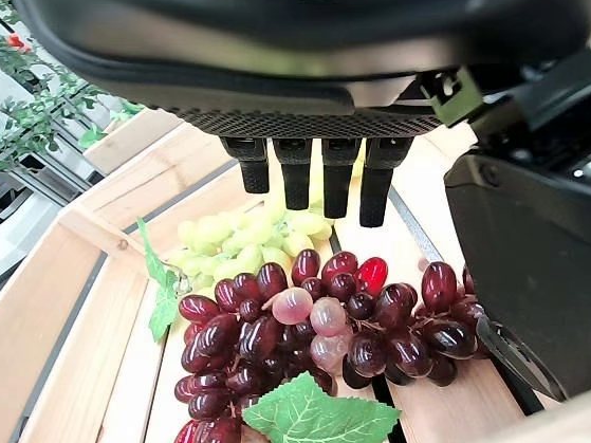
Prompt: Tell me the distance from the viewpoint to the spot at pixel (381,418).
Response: Its depth is about 0.158 m.

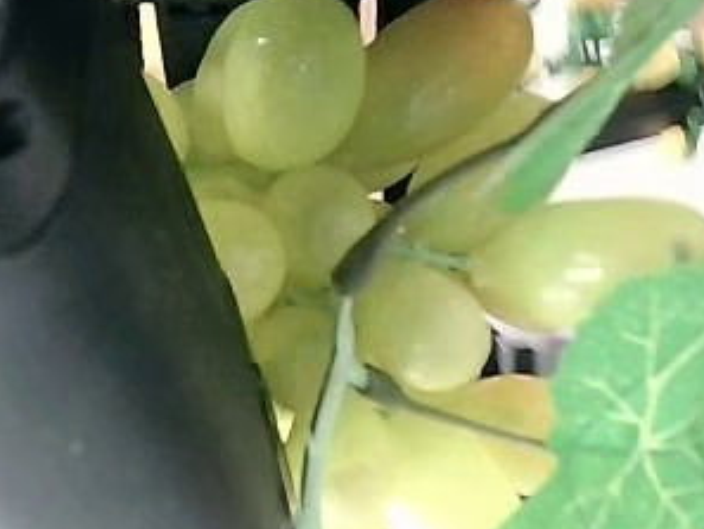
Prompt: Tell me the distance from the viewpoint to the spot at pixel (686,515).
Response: Its depth is about 0.120 m.

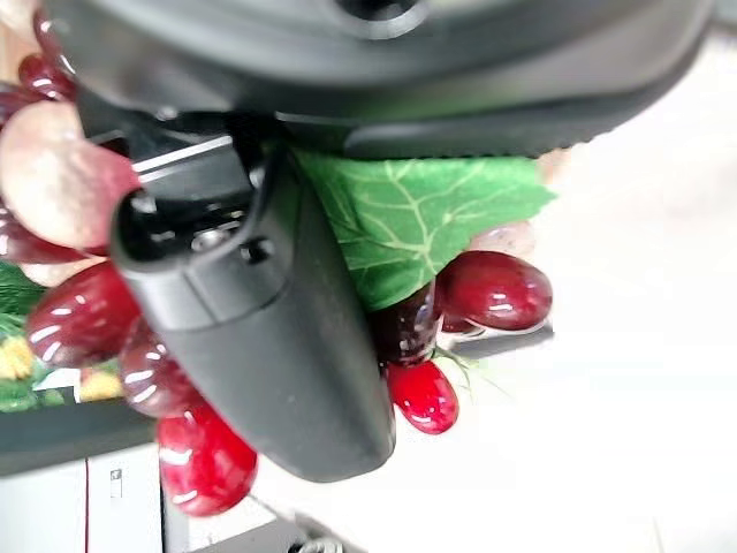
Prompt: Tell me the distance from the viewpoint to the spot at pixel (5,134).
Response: Its depth is about 0.069 m.

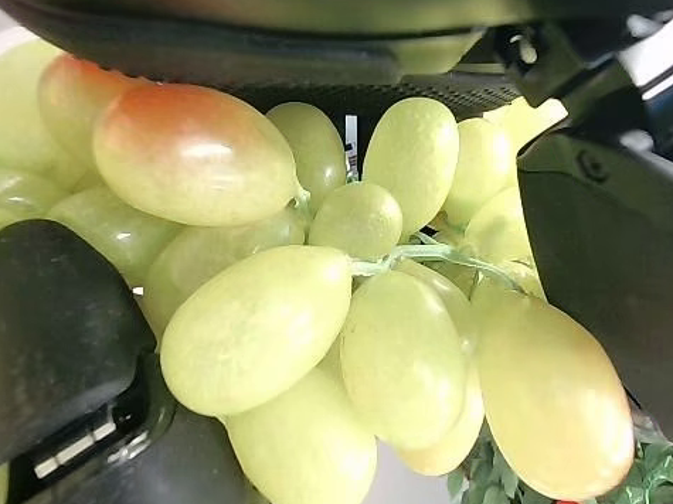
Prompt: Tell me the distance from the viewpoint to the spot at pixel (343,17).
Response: Its depth is about 0.050 m.

